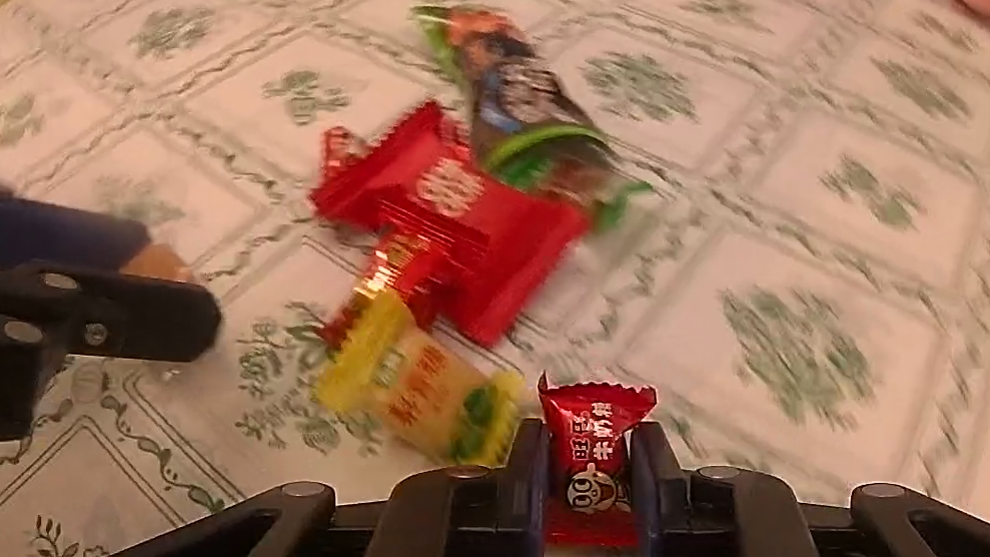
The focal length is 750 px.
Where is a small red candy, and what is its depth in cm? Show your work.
Position in the image: (592, 460)
Edges: (578, 547), (598, 383)
Size in the image = sqrt((598 - 578)**2 + (547 - 383)**2) = 165 px
Physical size ~ 3.2 cm
Depth = focal length * physical size / size in the image = 750 * 3.2 / 165 = 14.5 cm
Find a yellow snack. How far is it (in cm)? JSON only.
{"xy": [421, 395], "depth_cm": 16.4}
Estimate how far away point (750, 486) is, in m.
0.09
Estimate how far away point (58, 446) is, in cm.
15.5
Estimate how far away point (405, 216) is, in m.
0.19
